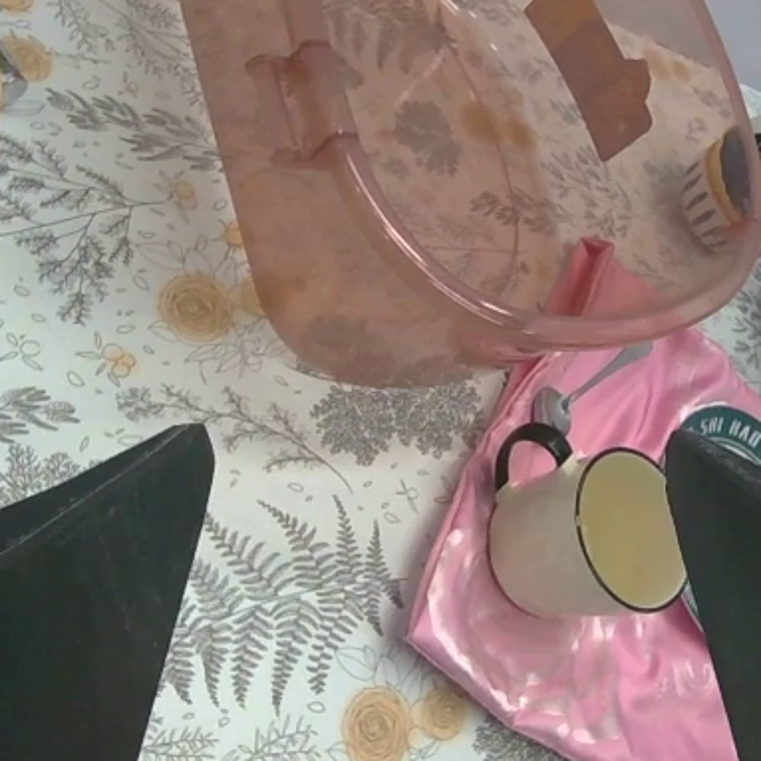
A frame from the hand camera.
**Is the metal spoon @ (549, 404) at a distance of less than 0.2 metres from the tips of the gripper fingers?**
No.

